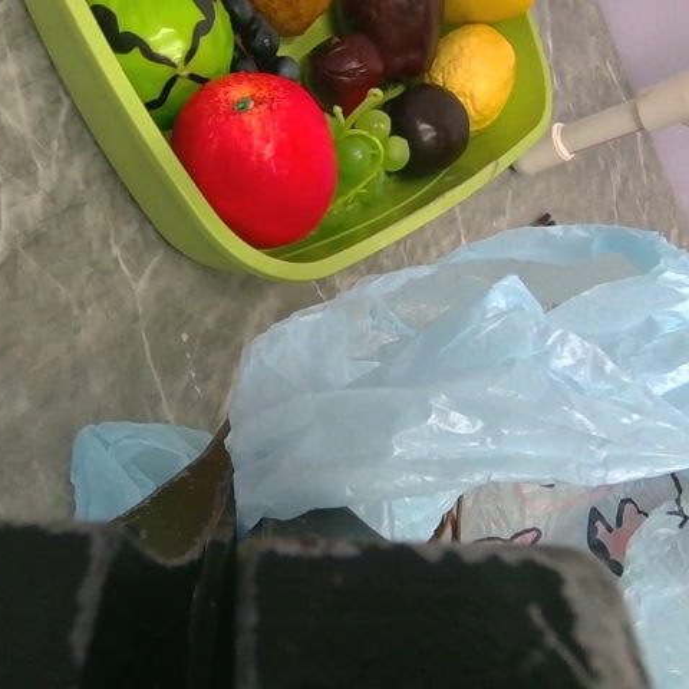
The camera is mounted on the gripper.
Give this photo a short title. Fruit tray beside plastic bag
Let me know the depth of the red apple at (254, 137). 0.259 m.
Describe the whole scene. A green tray of colourful fruit, which may be artificial, sits on a grey marbled surface. A crumpled, light blue plastic bag lies near it, and the dark, worn jaws of a gripper fill the bottom of the view. A pale rod-like object comes in from the right.
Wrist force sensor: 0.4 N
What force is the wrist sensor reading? The wrist force sensor reads 0.4 N.
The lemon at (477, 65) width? 0.065 m.
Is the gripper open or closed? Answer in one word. Closed
